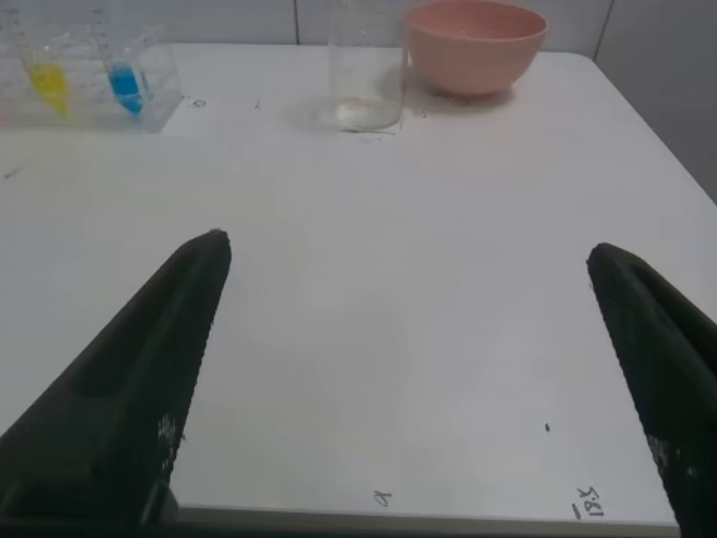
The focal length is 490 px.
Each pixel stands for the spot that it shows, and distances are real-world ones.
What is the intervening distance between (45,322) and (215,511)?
6.56 inches

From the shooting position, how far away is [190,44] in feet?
2.143

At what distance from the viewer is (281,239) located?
350 mm

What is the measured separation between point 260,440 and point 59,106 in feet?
1.343

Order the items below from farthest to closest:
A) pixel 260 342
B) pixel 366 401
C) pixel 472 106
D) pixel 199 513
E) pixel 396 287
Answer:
pixel 472 106 > pixel 396 287 > pixel 260 342 > pixel 366 401 > pixel 199 513

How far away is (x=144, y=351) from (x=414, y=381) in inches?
7.80

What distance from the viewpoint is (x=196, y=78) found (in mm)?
567

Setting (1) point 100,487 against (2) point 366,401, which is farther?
(2) point 366,401

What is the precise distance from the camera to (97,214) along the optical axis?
37.2 cm

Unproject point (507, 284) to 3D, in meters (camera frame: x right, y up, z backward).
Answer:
(0.098, -0.010, -0.318)

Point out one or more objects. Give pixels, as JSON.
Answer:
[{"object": "beaker", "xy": [363, 67]}]

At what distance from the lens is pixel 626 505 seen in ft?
0.699

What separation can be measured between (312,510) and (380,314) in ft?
0.396

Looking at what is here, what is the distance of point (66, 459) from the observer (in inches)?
2.55

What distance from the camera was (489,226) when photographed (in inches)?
14.30

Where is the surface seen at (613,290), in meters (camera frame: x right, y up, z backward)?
(0.056, -0.005, -0.105)

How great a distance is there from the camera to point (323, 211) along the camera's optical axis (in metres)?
0.377

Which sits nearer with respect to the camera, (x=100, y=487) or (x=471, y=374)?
(x=100, y=487)
